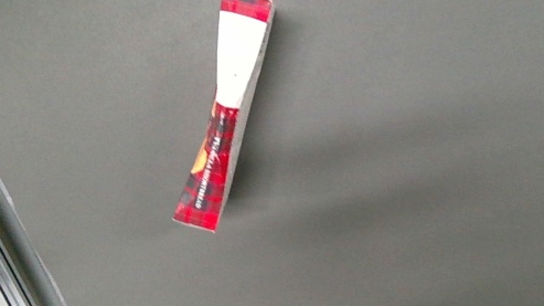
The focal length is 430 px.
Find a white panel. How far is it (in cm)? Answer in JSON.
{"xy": [238, 54], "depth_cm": 35.3}
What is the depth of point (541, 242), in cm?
53.5
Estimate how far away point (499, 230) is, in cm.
52.8
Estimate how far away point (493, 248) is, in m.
0.537
